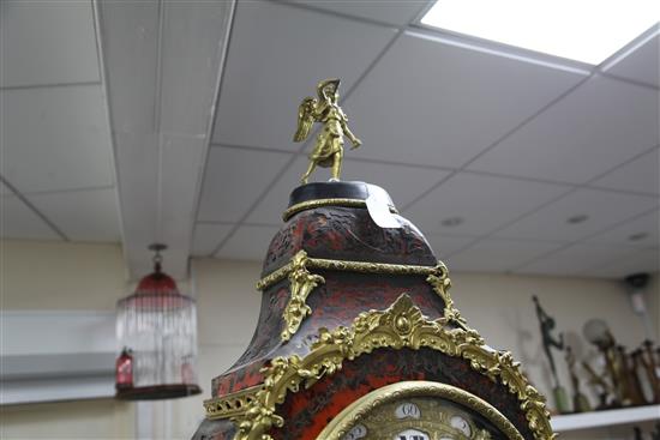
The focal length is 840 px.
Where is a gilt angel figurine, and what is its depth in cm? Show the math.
Location: (329, 128)
Endpoints: (323, 80), (330, 180)
Size in the image = √((330 − 323)² + (180 − 80)²) = 100 px
Real size ≈ 14.8 cm
Depth = focal length × real size / size in the image = 840 × 14.8 / 100 = 124.3 cm
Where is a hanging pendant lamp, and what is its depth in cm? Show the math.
Location: (156, 339)
Endpoints: (155, 398), (159, 245)
Size in the image = √((159 − 155)² + (398 − 245)²) = 153 px
Real size ≈ 42.2 cm
Depth = focal length × real size / size in the image = 840 × 42.2 / 153 = 231.7 cm
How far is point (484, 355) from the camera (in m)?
1.092
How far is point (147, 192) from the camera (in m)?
1.883
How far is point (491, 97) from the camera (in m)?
1.855
